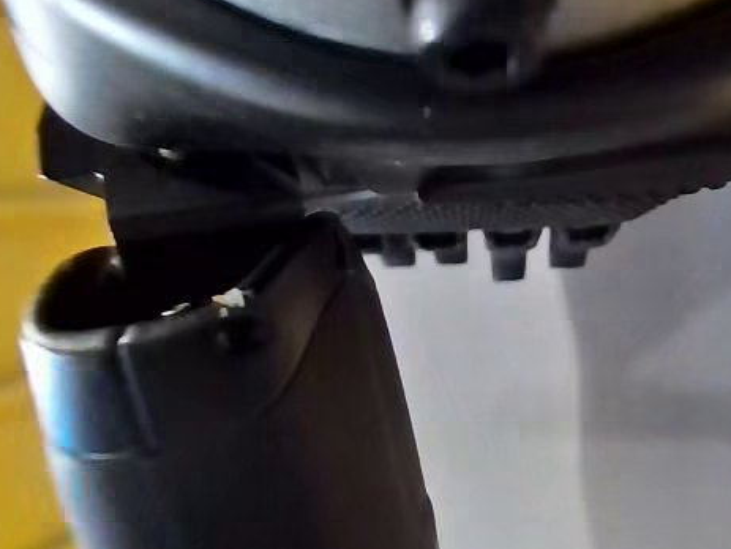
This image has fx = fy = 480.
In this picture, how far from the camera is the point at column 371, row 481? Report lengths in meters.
Maybe 0.073 m.

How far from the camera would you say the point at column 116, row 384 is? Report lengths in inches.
It's 2.2 in away.

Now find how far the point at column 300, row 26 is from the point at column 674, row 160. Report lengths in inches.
Roughly 1.9 in.

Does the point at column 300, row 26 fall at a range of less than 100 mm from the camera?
Yes.

